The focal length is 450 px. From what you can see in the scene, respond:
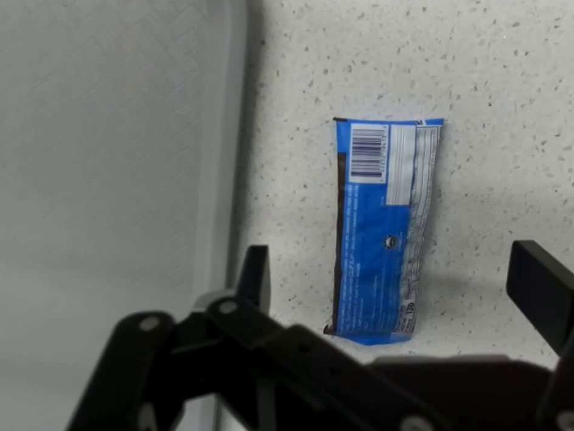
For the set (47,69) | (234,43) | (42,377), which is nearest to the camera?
(234,43)

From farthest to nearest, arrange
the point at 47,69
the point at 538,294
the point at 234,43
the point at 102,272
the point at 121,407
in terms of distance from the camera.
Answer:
the point at 102,272
the point at 47,69
the point at 234,43
the point at 538,294
the point at 121,407

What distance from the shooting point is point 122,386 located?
0.087 meters

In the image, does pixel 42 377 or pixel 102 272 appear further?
pixel 42 377

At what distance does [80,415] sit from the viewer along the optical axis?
80 millimetres

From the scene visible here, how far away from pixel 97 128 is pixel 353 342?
19.0 cm

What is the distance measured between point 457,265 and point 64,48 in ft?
0.788

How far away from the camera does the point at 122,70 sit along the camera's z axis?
8.87 inches

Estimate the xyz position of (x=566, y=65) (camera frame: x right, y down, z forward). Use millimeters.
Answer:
(143, -77, 222)

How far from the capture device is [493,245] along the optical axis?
0.255 meters

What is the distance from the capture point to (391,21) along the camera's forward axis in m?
0.217

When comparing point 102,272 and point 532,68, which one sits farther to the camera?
point 102,272

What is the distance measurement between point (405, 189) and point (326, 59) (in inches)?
3.04

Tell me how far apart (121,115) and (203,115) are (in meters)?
0.042

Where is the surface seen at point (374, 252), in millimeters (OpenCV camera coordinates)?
(47, 20, 239)

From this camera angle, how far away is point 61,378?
285 millimetres

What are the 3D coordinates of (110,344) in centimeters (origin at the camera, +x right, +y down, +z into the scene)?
(-3.9, 2.8, 10.0)

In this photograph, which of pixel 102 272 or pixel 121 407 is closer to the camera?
pixel 121 407

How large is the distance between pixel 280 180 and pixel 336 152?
3.4 cm

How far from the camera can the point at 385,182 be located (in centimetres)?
22.6

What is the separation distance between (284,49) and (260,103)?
2.9 centimetres

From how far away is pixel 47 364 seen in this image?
282mm

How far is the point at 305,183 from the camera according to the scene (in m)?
0.245
